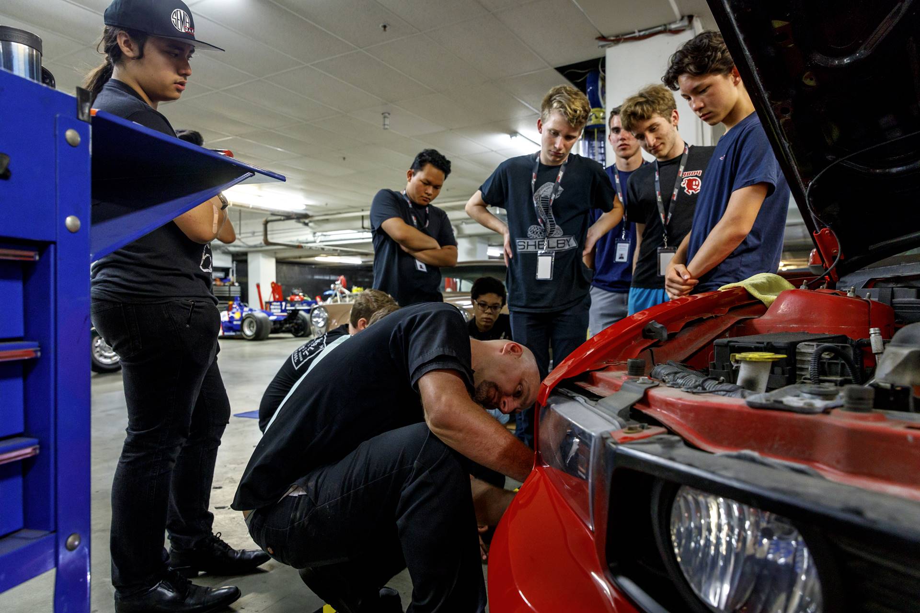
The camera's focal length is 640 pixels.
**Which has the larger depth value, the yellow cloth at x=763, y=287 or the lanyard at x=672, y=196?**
The lanyard

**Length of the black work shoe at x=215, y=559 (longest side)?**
0.3 m

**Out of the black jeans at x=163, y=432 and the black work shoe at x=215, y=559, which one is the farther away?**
The black work shoe

